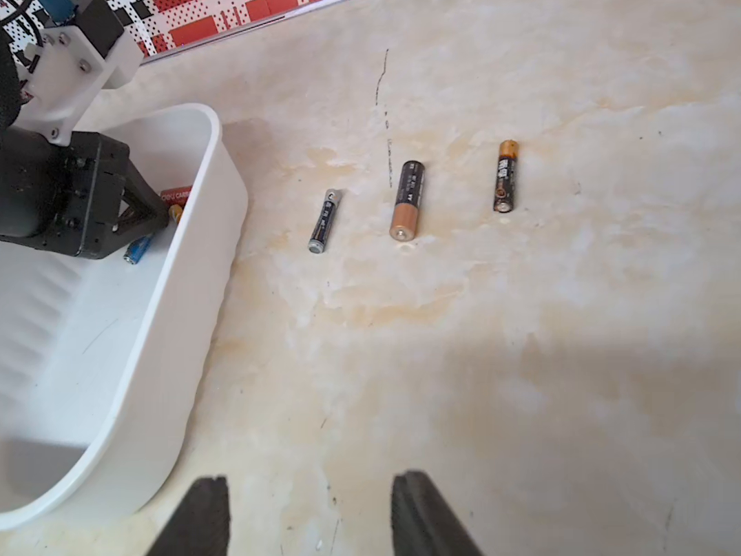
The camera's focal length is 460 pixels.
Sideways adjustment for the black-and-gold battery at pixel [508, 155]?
right by 11.6cm
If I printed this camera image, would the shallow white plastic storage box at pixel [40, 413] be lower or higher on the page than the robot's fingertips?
higher
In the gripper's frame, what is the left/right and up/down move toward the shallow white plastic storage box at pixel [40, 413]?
left by 17.2cm, down by 13.5cm
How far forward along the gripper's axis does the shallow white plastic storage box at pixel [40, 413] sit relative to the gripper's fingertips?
15.9cm
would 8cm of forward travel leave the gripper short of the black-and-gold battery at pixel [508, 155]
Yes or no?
yes
